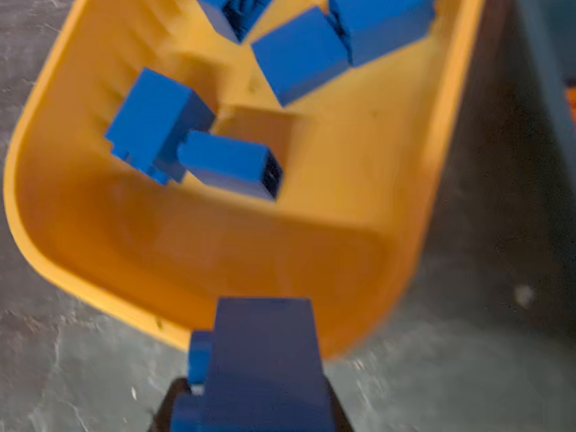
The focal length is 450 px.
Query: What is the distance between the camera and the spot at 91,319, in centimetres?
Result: I'd estimate 22.5 cm.
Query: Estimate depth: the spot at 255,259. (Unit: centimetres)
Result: It's roughly 21.3 cm from the lens.
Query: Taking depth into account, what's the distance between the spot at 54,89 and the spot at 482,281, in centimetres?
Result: The distance is about 19.6 cm.
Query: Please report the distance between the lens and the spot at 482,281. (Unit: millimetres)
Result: It's about 197 mm away.
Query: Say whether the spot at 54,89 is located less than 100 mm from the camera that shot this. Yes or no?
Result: No
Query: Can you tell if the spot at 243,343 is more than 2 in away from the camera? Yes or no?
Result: Yes
